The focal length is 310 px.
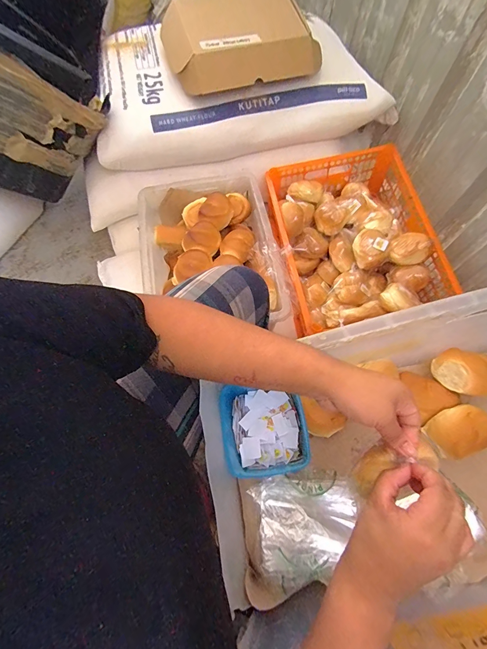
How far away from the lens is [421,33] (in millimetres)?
670

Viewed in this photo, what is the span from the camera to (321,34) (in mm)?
765

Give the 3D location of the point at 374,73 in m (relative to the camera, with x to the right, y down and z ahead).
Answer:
(0.354, -0.679, 0.851)

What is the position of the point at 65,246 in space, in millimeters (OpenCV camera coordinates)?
(-570, -252, 1009)

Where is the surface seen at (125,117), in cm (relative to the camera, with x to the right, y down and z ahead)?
(-26.2, -46.2, 70.0)

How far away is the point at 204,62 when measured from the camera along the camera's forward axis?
670mm

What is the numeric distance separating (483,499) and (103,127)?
96.4 cm

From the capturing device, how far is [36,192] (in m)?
0.788

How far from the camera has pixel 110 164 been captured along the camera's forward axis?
740 millimetres

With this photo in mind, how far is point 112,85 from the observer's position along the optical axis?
723mm

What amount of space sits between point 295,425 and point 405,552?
23.5 cm

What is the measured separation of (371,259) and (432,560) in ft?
1.836

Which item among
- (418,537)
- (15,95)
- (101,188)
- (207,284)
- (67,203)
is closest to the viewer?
(418,537)

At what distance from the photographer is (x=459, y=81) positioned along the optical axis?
0.628 metres

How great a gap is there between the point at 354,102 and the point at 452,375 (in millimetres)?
652

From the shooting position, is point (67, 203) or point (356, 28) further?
point (67, 203)

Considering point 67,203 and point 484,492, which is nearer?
point 484,492

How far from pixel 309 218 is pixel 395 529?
678 millimetres

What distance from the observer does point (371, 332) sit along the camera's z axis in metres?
0.346

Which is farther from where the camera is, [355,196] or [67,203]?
[67,203]

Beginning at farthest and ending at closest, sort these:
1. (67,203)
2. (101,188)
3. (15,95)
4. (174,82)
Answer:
(67,203)
(101,188)
(174,82)
(15,95)

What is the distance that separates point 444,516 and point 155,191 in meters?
0.809

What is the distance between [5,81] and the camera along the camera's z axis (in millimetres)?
558
